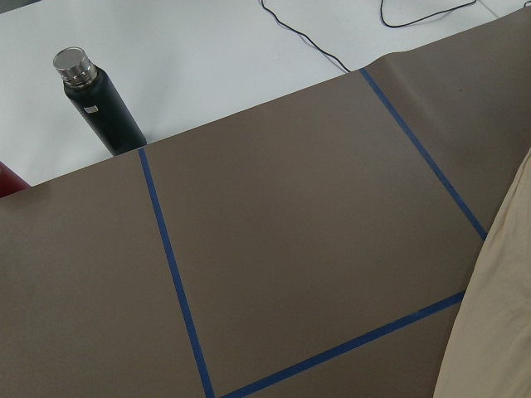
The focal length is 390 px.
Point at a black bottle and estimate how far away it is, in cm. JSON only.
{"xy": [99, 104], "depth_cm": 60.3}
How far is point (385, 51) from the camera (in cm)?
83.2
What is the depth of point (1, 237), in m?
0.57
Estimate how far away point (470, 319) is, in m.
0.46
